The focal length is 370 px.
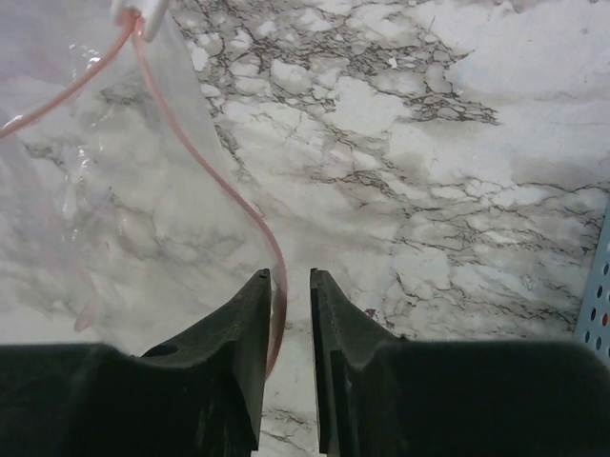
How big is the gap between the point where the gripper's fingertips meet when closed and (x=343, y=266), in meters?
0.155

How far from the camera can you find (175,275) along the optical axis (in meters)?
0.338

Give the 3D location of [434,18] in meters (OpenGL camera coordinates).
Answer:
(0.096, 0.162, -0.282)

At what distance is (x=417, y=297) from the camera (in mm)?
285

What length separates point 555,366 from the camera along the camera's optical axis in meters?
0.031

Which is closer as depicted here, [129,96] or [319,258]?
[319,258]

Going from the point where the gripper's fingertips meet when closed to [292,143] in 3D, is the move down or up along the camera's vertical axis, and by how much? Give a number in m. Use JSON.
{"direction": "up", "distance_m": 0.092}

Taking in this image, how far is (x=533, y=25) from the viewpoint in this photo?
0.869 feet

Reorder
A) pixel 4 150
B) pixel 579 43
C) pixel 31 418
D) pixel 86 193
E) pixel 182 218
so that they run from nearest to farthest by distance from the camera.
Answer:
pixel 31 418
pixel 579 43
pixel 182 218
pixel 86 193
pixel 4 150

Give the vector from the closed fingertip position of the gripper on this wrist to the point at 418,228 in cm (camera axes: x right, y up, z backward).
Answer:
(9.0, 2.1, -13.6)

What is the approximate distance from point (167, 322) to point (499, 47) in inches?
13.91

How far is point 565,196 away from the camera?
26.0 cm

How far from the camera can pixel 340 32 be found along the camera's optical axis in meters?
0.300

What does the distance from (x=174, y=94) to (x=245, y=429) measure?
0.315 metres

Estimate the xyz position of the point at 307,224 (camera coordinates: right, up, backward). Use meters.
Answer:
(0.000, 0.006, -0.307)

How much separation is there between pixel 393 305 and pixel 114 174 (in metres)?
0.281

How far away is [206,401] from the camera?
6.3 cm

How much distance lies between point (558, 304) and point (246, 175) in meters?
0.257

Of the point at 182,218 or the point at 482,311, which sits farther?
the point at 182,218

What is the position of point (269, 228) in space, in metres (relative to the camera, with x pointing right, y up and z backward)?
(-0.033, 0.002, -0.315)

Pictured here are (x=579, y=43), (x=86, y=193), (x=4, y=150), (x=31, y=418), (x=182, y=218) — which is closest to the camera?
(x=31, y=418)

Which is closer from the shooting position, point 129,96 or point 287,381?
point 287,381

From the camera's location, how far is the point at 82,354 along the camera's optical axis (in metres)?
0.035

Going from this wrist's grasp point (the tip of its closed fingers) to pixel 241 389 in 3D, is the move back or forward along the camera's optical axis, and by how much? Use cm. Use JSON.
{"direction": "back", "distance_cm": 5.7}

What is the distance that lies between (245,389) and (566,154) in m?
0.274

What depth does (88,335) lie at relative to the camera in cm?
36.3

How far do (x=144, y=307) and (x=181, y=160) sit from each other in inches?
5.52
